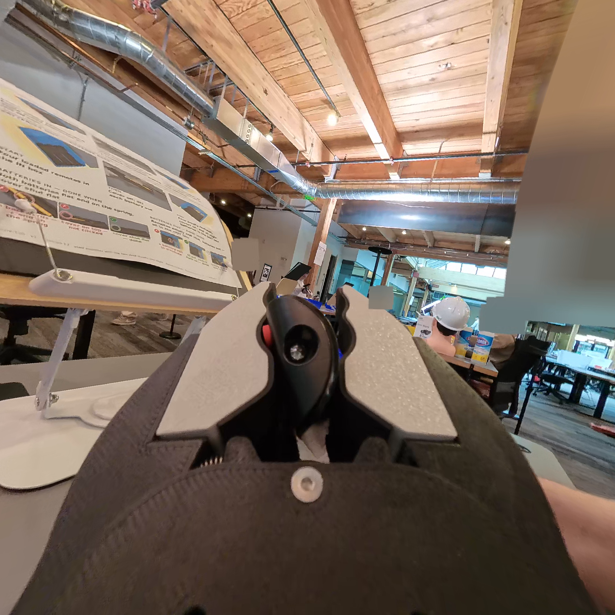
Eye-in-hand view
(1) Of the two, point (391, 77) and point (520, 14), which one is farther back?
Solution: point (391, 77)
(2) In this picture, how far from the camera is point (310, 95)? Measure in meters. Digits only.
Solution: 3.42
(3) Say which is nearer to the lens: point (36, 46) or point (306, 319).
Solution: point (306, 319)
(4) What distance is there between point (310, 95) and point (520, 14)? Measure in meters. Digits only.
Solution: 2.22
(5) Less than 6 metres from the camera: is that where point (291, 11) is? (yes/no)
Solution: yes
(6) Tell me how far into the scene point (253, 39) sits, measured from the camera. Measure in meters. Digits only.
Solution: 2.81
